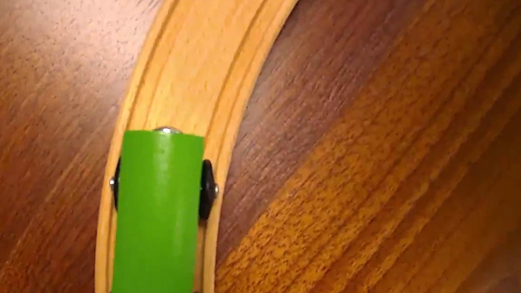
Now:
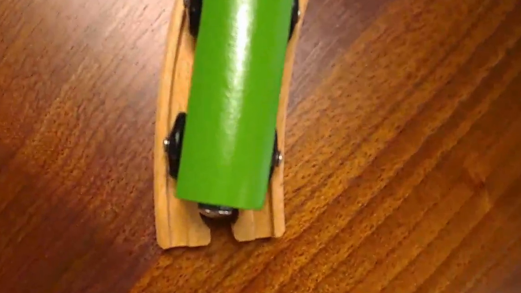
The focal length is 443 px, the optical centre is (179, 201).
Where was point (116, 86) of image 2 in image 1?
[60, 248]
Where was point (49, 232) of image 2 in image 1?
out of view
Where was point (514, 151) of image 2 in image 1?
[440, 278]
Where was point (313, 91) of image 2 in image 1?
[242, 242]
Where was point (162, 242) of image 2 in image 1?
out of view
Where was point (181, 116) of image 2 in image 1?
out of view
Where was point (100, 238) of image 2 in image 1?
out of view
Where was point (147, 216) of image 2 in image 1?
out of view
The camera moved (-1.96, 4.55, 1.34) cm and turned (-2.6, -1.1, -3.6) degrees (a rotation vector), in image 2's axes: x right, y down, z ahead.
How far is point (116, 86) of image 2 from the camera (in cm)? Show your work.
Same point in image 1: (60, 248)
Lens distortion: small
Corrected for the turn = (60, 248) rotated by (2.6, 1.1, 3.6) degrees = (67, 220)
Shift in y = 220 - 86 = 134 px
Pixels from centre = 220 - 201 = 19 px
Depth = (focal length * move down - pixels from centre * move ahead) / shift = (443 * 4.55 - 19 * 1.34) / 134 = (2015.65 - 25.46) / 134 = 1990.19 / 134 = 14.9 cm
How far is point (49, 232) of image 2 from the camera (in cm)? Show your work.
Same point in image 1: out of view, so can't triangulate
Depth by eye ~ 15.0 cm
